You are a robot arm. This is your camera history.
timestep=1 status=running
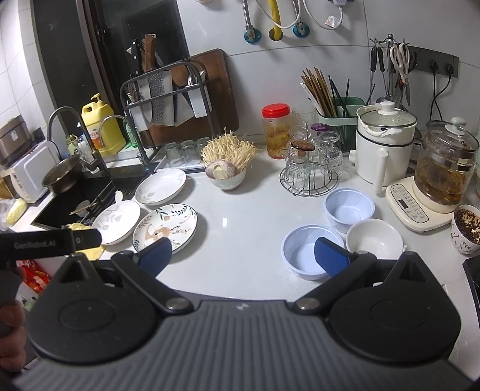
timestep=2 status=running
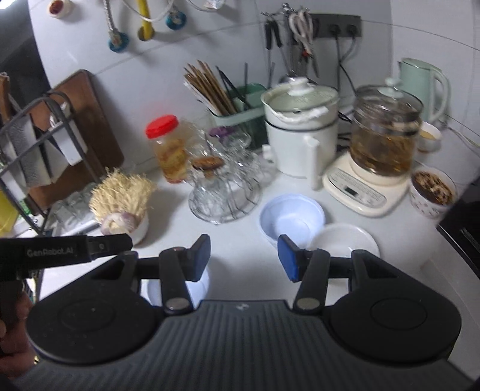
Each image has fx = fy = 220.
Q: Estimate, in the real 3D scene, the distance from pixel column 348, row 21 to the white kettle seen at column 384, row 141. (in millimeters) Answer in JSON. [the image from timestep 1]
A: {"estimate_mm": 414}
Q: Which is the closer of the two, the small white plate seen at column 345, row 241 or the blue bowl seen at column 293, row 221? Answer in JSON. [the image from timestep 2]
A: {"estimate": "small white plate"}
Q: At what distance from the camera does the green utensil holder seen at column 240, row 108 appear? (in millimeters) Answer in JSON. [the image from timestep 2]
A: {"estimate_mm": 556}
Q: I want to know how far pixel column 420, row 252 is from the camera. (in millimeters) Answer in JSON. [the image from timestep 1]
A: {"estimate_mm": 342}
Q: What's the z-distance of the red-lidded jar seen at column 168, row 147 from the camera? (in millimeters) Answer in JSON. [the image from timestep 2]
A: {"estimate_mm": 545}
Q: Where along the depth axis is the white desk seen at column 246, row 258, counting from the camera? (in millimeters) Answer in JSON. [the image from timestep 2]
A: {"estimate_mm": 386}
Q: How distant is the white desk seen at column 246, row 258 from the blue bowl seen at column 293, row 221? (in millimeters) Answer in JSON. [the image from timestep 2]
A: {"estimate_mm": 120}
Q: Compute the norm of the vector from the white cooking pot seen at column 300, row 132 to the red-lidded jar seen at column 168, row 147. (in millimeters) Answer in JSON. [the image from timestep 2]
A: {"estimate_mm": 329}
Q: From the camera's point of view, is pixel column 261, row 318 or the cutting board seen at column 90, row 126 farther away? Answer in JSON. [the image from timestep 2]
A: {"estimate": "cutting board seen at column 90, row 126"}
